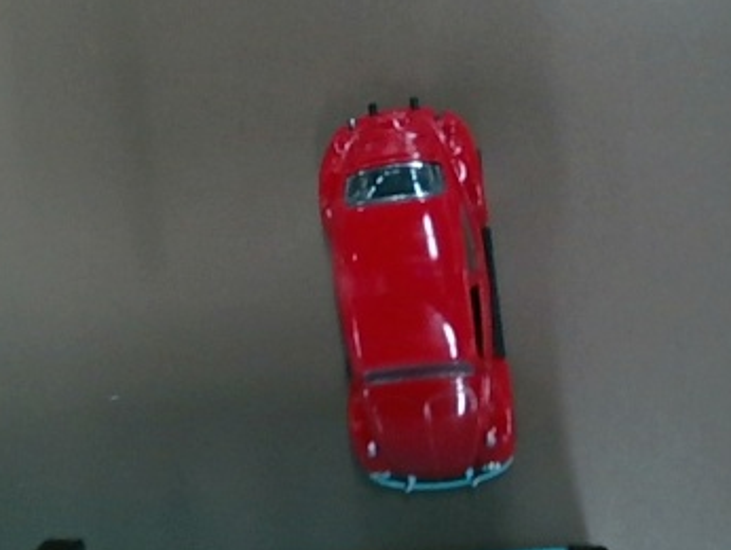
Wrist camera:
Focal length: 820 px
**Tell me the distance from the viewpoint to the surface at column 117, row 214. Give it in millimetres. Leave out the unit.**
228

**How far from the camera would you say the surface at column 480, row 419 is, in millimetres? Leave out the unit.**
192

**How far off is the surface at column 571, row 149 from whoever took this picture, in millimetres? Leave out the unit.**
209

**Camera-to-surface at column 292, row 204 range, in millimetres? Leave out the unit.**
221

**I want to know how far the surface at column 480, row 419 is from the surface at column 571, row 149. Give it in millimetres. Leave out the unit.**
73

